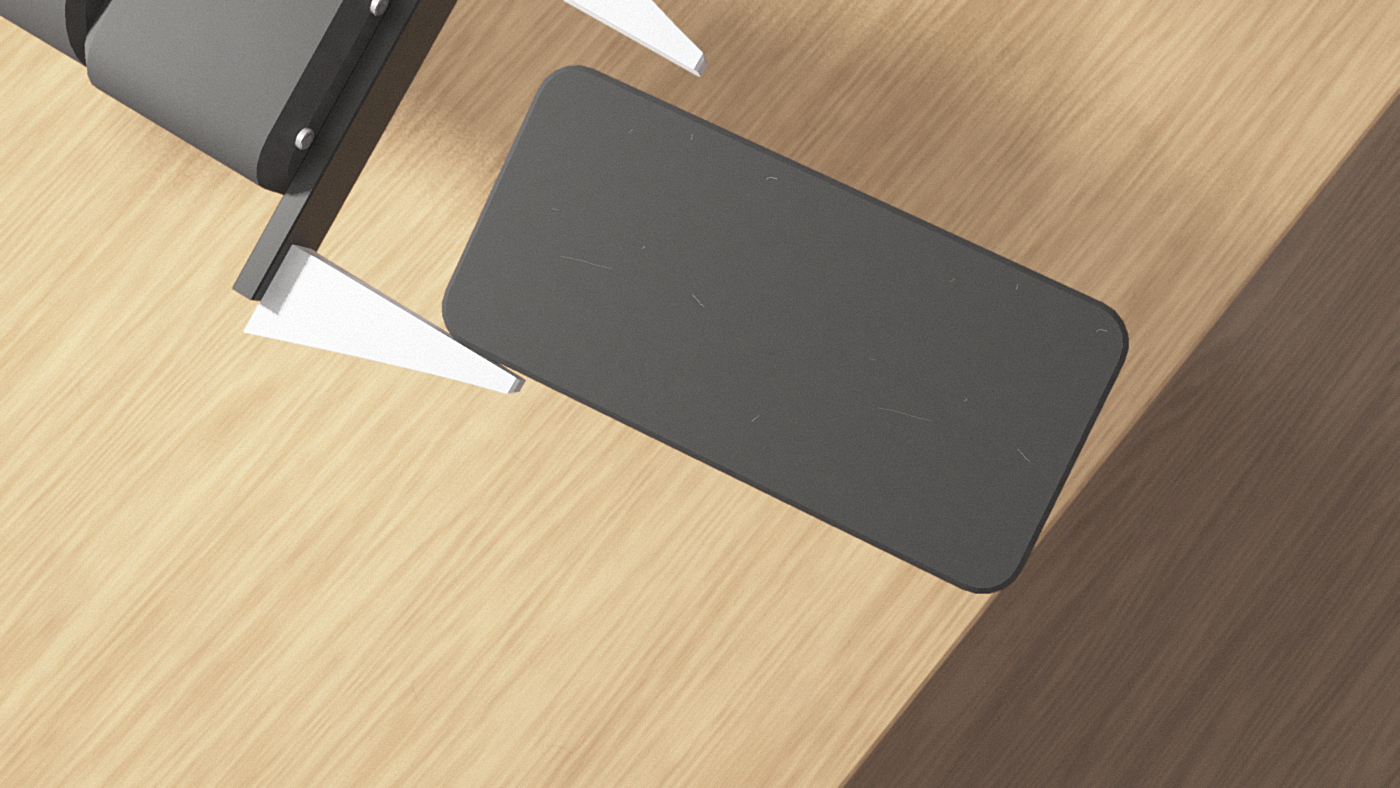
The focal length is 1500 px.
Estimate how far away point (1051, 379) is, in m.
0.324
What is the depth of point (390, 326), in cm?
34.3
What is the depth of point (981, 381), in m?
0.326
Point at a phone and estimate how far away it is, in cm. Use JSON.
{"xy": [785, 328], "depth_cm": 33.2}
